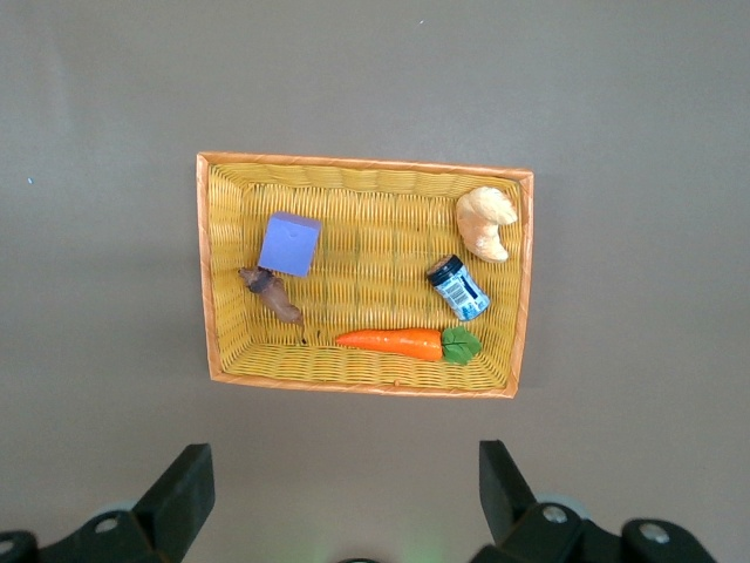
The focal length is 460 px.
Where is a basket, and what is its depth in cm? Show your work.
Position in the image: (387, 214)
Endpoints: (202, 268), (528, 284)
Span in pixels = √((528 − 202)² + (284 − 268)²) = 326 px
Actual span ≈ 39.2 cm
Distance from the camera = focal length × actual span ÷ span in pixels = 460 × 39.2 ÷ 326 = 55.3 cm
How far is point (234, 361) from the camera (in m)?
0.59
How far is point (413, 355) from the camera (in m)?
0.60
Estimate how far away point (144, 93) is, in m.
0.57
